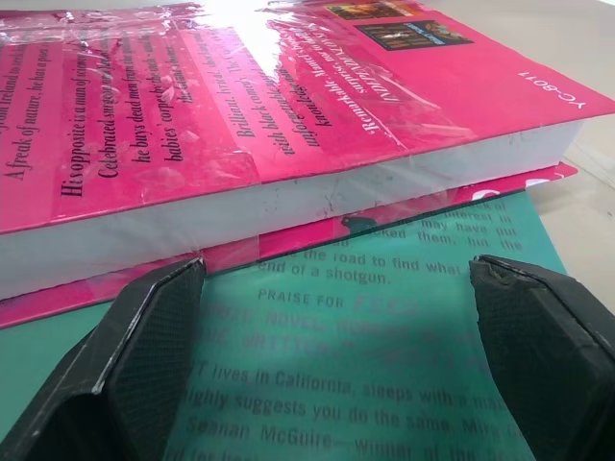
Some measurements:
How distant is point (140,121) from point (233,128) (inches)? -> 1.2
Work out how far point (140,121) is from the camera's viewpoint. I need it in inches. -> 4.6
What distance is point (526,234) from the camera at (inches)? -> 5.0
